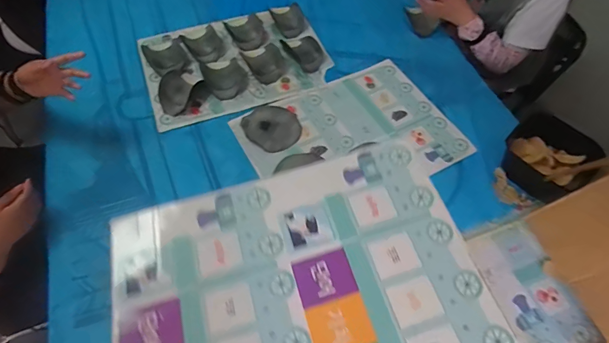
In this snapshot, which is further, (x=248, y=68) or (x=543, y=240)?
(x=248, y=68)

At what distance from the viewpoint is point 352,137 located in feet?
3.276

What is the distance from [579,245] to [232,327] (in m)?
0.608

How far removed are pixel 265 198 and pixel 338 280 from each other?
18.3cm

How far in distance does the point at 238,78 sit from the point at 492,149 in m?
0.750

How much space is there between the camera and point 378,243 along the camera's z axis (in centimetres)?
58.7

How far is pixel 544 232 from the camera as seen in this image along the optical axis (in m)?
0.691

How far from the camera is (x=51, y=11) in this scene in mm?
1327

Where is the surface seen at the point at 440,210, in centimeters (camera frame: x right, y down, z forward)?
(22.3, 6.4, 60.7)

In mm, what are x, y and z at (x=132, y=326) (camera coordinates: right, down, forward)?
(-250, 225, 535)

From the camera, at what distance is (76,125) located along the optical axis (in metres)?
1.024

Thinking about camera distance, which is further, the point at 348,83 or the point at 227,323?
the point at 348,83

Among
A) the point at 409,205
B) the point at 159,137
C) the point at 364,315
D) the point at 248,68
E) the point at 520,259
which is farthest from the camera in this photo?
the point at 248,68

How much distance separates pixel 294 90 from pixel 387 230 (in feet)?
1.986

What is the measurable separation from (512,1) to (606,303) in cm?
97.5

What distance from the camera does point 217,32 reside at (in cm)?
120.5

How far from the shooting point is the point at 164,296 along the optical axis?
1.830ft

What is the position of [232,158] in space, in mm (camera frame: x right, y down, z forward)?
(-181, -32, 919)

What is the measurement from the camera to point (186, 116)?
1020mm

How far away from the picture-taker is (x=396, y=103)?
107.3 cm

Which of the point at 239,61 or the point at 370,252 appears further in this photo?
the point at 239,61

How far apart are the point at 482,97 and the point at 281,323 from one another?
3.054ft

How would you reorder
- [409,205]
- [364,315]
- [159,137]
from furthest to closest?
[159,137], [409,205], [364,315]
